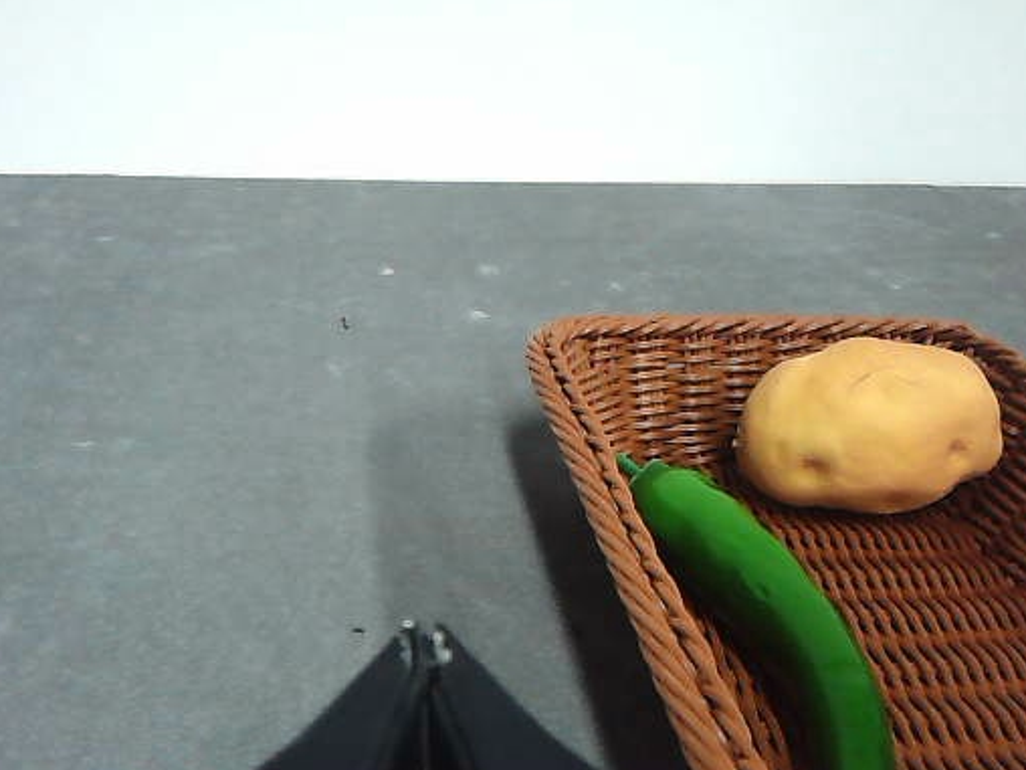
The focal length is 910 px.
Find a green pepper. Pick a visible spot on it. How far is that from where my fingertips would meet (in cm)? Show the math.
Where the fingertips would meet: pixel (432, 690), depth ≈ 12.3 cm
Green pepper: pixel (780, 621), depth ≈ 26.1 cm
Forward = object depth − fingertip depth = 26.1 − 12.3 = 13.8 cm
Right of the fingertips ≈ 10.0 cm
Down from the fingertips ≈ 1.3 cm
Distance = √(forward² + right² + down²) = √(13.8² + 10.0² + 1.3²) = 17.1 cm
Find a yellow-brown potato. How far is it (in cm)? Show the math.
Position in the image: (869, 427)
Edges: (862, 511), (879, 340)
Size in pixels = √((879 − 862)² + (511 − 340)²) = 172 px
Real size ≈ 6.3 cm
Distance = focal length × real size / size in pixels = 910 × 6.3 / 172 = 33.3 cm
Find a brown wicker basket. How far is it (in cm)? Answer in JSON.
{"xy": [942, 589], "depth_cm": 31.4}
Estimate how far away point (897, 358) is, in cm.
32.9
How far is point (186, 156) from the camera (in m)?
0.715
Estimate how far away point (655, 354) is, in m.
0.374
